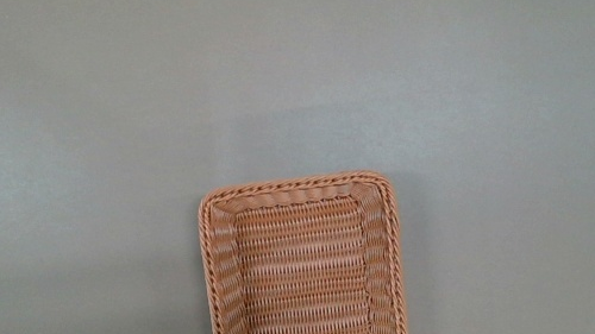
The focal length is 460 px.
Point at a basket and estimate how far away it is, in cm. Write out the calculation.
Position in the image: (300, 252)
Endpoints: (211, 322), (403, 298)
Size in the image = sqrt((403 - 211)^2 + (322 - 298)^2) = 193 px
Actual size: about 24.3 cm
Depth = focal length * actual size / size in the image = 460 * 24.3 / 193 = 57.9 cm
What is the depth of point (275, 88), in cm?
61.1
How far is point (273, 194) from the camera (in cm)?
59.4
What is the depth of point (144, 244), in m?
0.626
